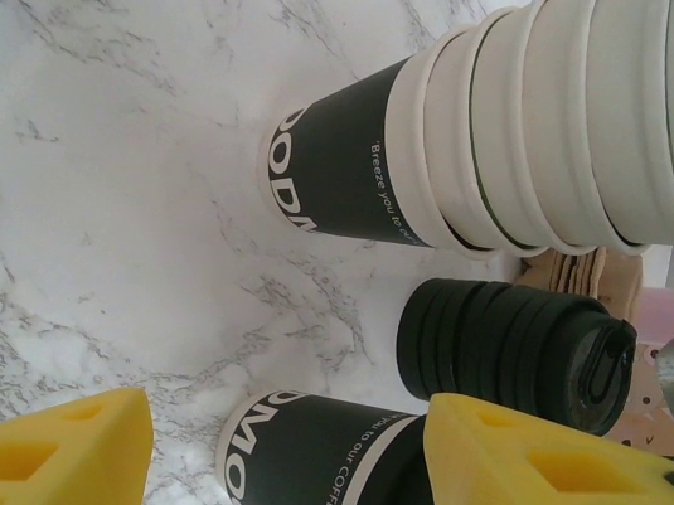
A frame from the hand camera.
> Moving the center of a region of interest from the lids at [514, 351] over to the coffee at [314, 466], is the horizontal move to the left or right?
left
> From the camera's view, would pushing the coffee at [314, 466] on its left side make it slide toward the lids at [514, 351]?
yes
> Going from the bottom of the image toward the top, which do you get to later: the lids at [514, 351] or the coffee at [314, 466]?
the lids
